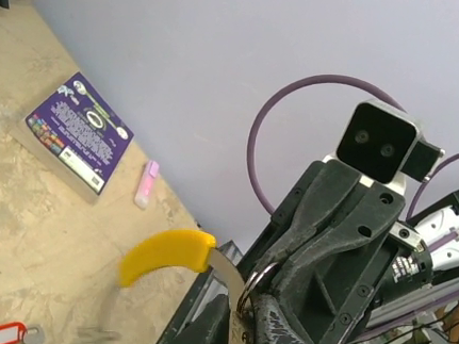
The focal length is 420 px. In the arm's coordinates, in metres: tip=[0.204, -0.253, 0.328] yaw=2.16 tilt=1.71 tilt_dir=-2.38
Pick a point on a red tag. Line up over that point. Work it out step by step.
Red tag: pixel (4, 336)
Spot straight below the gripper: (244, 303)
Error right in the image ≈ 0.009 m, ignoring height (the point only appears left of the landing spot because of the viewpoint)
Error up in the image ≈ 0.150 m, ignoring height (the point only appears below the landing spot because of the viewpoint)
Image right, in the arm's axes = (cos(yaw), sin(yaw)) = (cos(2.16), sin(2.16)) = (-0.556, 0.831)
Image up, in the arm's axes = (-sin(yaw), cos(yaw)) = (-0.831, -0.556)
Move = error right * image right + error up * image up = 0.009 * (-0.556, 0.831) + 0.150 * (-0.831, -0.556) = (-0.130, -0.076) m
Target = tip + move = (0.204, -0.253) + (-0.130, -0.076) = (0.074, -0.329) m
Length of the move = sqrt((-0.130)^2 + (-0.076)^2) = 0.151 m
Lined up before the move (within 0.02 m)? 0.151 >= 0.02, so no
